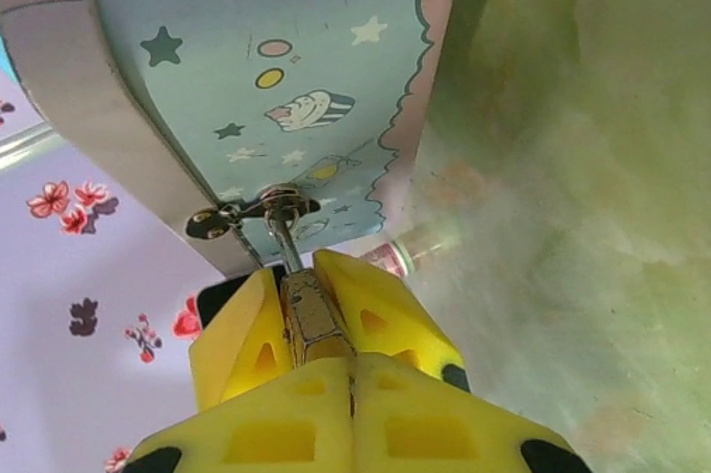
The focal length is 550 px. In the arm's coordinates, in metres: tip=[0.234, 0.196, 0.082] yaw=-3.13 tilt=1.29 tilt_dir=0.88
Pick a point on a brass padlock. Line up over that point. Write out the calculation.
Brass padlock: at (310, 316)
Going straight down, the gripper lands at: (689, 207)
Offset right in the image ≈ -0.014 m
Offset up in the image ≈ -0.009 m
Image right, in the arm's axes = (cos(yaw), sin(yaw)) = (cos(-3.13), sin(-3.13)) = (-1.000, -0.012)
Image up, in the arm's axes = (-sin(yaw), cos(yaw)) = (0.012, -1.000)
Move = offset right × image right + offset up × image up = -0.014 × (-1.000, -0.012) + (-0.009) × (0.012, -1.000) = (0.014, 0.009) m
Target = tip + move = (0.234, 0.196) + (0.014, 0.009) = (0.248, 0.205) m
Distance to move = √(0.014² + 0.009²) = 0.017 m
Already lined up (within 0.02 m)? 0.017 < 0.02, so yes
